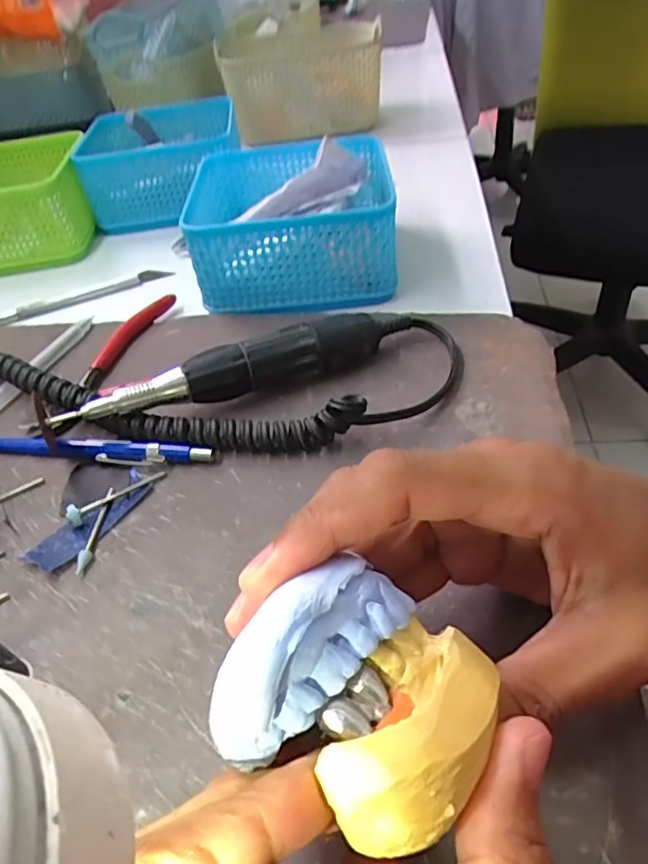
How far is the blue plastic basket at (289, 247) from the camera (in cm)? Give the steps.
Edges: (180, 224), (395, 224)
Real size ≈ 14.7 cm
Apparent size = 395 - 180 = 215 px
Focal length ≈ 600 px
Depth = focal length · real size / apparent size = 600 · 14.7 / 215 = 41.0 cm
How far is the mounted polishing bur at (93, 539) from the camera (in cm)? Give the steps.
Edges: (110, 503), (76, 575)
Real size ≈ 3.5 cm
Apparent size = √((110 - 76)² + (575 - 503)²) = 80 px
Depth = focal length · real size / apparent size = 600 · 3.5 / 80 = 26.2 cm
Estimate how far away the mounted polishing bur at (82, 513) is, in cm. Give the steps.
Edges: (68, 522), (160, 470)
Real size ≈ 4.9 cm
Apparent size = √((160 - 68)² + (522 - 470)²) = 106 px
Depth = focal length · real size / apparent size = 600 · 4.9 / 106 = 27.7 cm
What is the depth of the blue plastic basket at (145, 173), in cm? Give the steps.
Edges: (74, 167), (238, 142)
Real size ≈ 14.5 cm
Apparent size = √((238 - 74)² + (167 - 142)²) = 166 px
Depth = focal length · real size / apparent size = 600 · 14.5 / 166 = 52.4 cm
